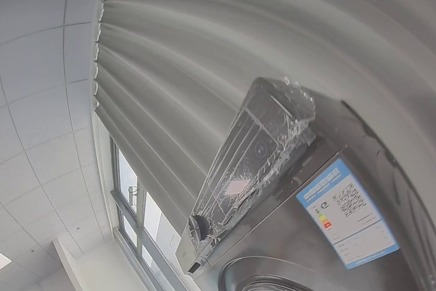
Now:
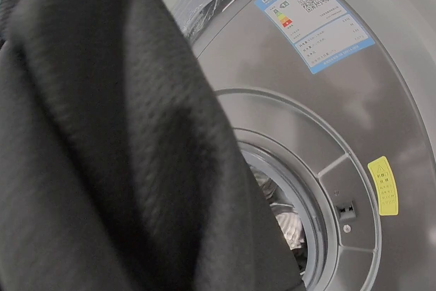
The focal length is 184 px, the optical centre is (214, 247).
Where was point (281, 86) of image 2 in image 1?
[323, 269]
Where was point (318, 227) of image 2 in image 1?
out of view
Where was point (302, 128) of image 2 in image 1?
out of view
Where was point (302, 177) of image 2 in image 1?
out of view
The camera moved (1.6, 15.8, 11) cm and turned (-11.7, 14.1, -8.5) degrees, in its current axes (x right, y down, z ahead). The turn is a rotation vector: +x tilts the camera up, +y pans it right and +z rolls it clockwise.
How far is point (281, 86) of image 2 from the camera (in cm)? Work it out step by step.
Match in image 1: (323, 269)
Lens distortion: too large to triangulate
Estimated depth ~ 14.0 cm
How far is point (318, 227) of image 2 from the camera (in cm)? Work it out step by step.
Match in image 1: out of view, so can't triangulate
Estimated depth ~ 20.1 cm
